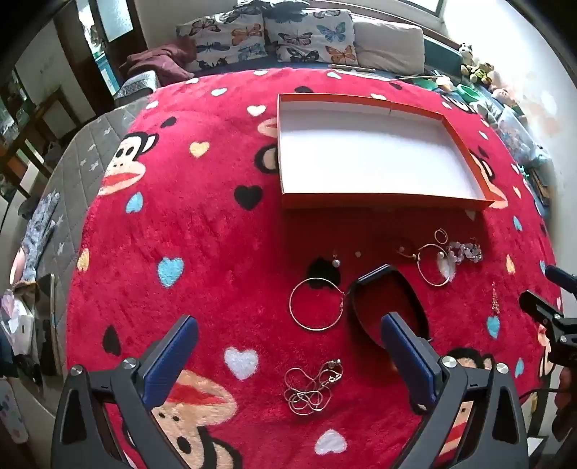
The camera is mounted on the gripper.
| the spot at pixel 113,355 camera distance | 0.16m. |
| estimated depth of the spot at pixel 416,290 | 0.19m. |
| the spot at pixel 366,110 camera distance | 0.29m. |
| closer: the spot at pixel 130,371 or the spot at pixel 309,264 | The spot at pixel 130,371. |
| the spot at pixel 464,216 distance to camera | 0.23m. |
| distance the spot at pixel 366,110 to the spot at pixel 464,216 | 0.22m. |
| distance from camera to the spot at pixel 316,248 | 0.21m. |
